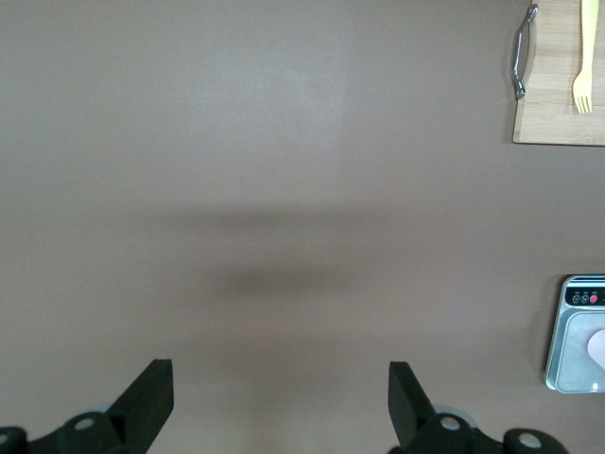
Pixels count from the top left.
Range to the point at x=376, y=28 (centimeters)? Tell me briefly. The estimated depth of the point at x=376, y=28 from the camera is 47.7 centimeters.
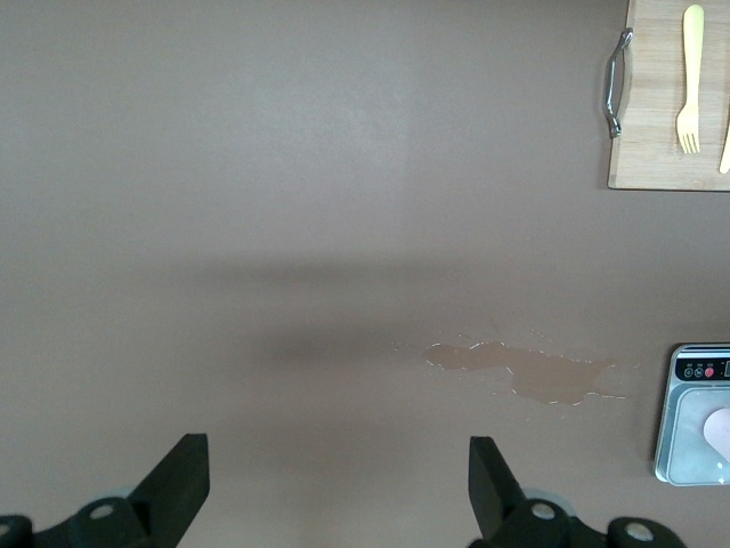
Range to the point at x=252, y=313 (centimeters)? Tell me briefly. The estimated depth of the point at x=252, y=313 from the camera is 53.4 centimeters.
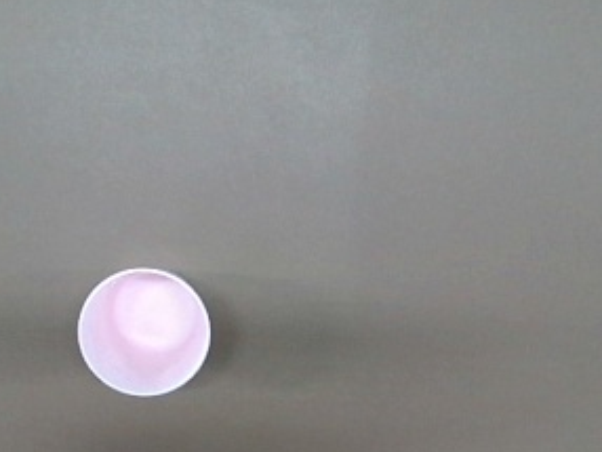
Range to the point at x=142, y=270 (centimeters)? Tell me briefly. The estimated depth of the point at x=142, y=270 from the camera is 52.2 centimeters.
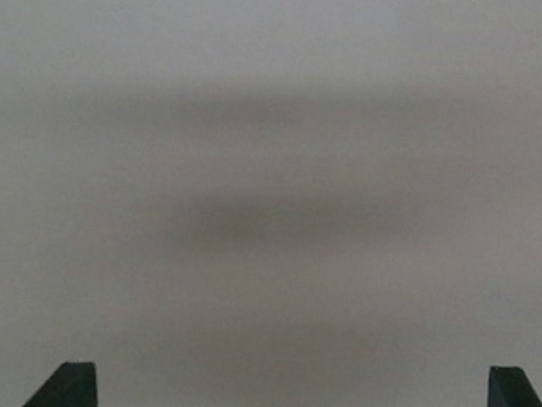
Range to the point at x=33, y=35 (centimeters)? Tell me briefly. The estimated depth of the point at x=33, y=35 from the camera is 50.5 centimeters.
